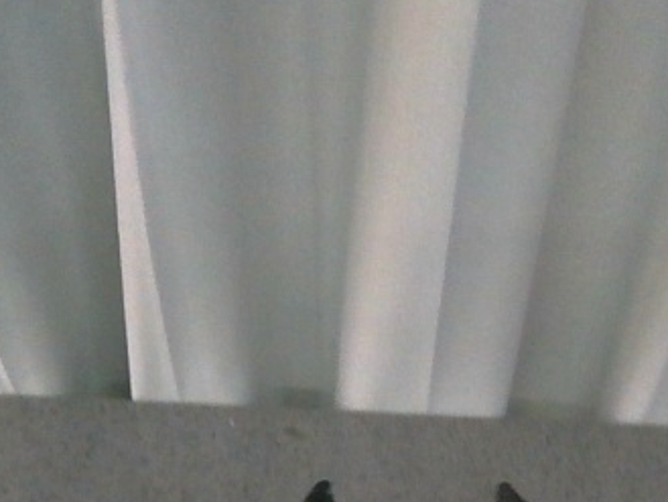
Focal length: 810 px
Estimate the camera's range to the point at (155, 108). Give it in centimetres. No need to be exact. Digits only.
46
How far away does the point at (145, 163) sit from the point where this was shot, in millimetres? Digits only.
468
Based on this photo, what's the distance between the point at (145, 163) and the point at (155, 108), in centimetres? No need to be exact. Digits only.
3
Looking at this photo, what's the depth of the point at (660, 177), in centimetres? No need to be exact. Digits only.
50
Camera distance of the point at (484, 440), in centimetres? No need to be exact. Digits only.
55
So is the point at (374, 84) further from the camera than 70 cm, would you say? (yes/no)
No.
